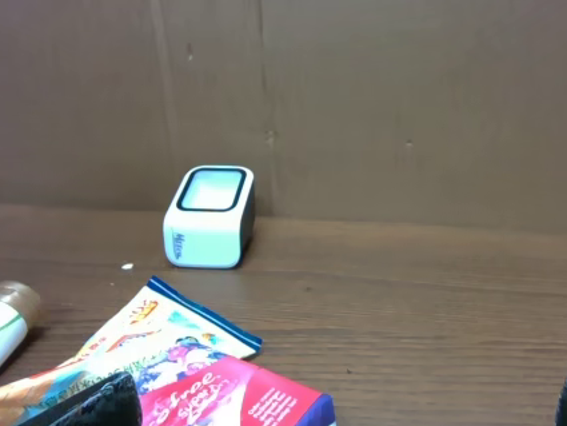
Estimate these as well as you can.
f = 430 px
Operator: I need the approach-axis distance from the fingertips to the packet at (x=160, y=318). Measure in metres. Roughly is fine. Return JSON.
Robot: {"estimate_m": 0.22}
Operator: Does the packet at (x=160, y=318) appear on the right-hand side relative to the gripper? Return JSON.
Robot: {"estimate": false}
